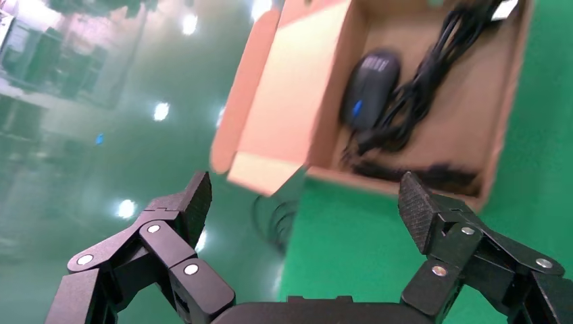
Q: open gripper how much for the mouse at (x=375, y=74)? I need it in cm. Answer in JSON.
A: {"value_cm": 5.4}
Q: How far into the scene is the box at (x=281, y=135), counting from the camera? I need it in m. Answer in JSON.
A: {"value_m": 0.396}
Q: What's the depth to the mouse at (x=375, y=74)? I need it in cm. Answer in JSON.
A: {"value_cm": 33.9}
